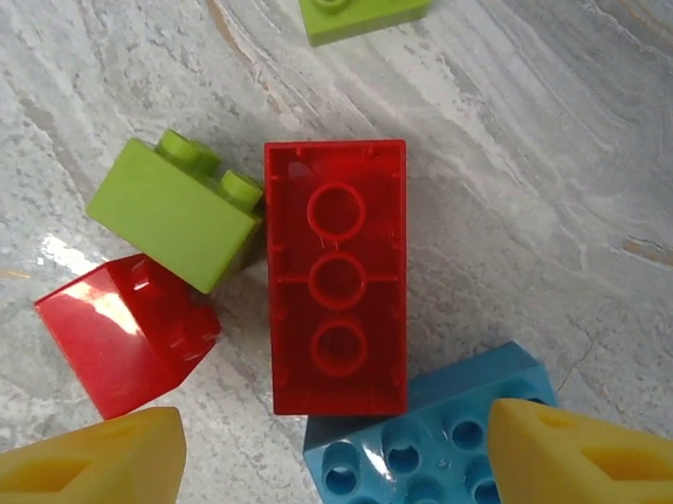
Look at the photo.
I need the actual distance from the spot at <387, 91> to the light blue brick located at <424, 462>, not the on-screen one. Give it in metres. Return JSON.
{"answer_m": 0.10}
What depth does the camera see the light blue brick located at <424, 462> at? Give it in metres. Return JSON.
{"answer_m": 0.11}
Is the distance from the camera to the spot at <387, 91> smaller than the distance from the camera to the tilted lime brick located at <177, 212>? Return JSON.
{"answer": false}
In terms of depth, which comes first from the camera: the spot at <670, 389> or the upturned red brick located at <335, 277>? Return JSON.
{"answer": "upturned red brick located at <335, 277>"}
